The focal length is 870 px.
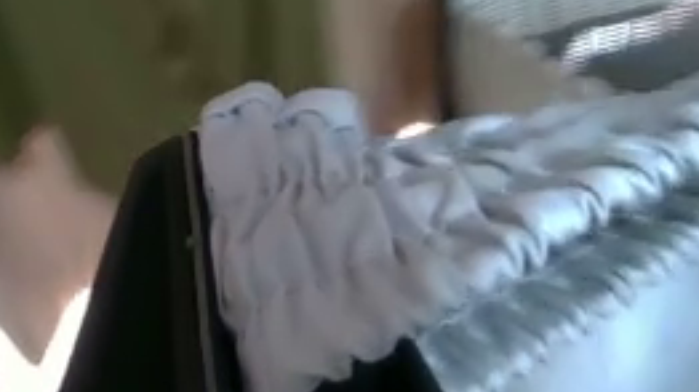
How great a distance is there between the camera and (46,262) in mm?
1064

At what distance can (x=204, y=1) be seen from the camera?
544 millimetres

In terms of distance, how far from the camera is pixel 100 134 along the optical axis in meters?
0.75

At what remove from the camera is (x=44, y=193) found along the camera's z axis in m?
1.00

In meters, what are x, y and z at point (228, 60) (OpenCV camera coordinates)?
(-0.082, -0.091, 0.584)

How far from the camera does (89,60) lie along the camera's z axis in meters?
0.68

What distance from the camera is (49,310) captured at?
3.698ft

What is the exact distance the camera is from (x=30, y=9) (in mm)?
672

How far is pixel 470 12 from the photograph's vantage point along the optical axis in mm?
914

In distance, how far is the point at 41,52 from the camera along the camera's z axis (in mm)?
709
